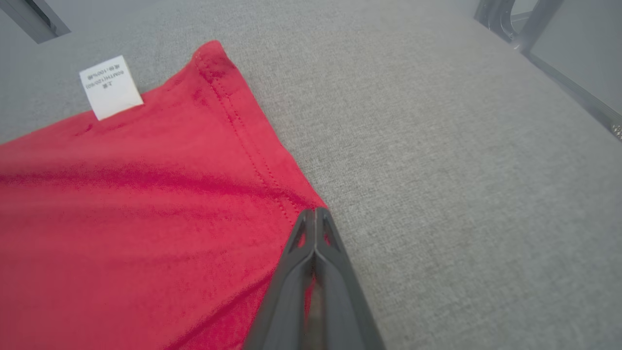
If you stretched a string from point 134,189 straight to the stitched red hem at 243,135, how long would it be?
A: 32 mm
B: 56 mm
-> B
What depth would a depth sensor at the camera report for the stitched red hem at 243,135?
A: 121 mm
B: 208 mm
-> A
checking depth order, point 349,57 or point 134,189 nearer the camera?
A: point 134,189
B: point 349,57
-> A
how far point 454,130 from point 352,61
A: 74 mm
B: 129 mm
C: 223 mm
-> A
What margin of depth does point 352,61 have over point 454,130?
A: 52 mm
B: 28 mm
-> B
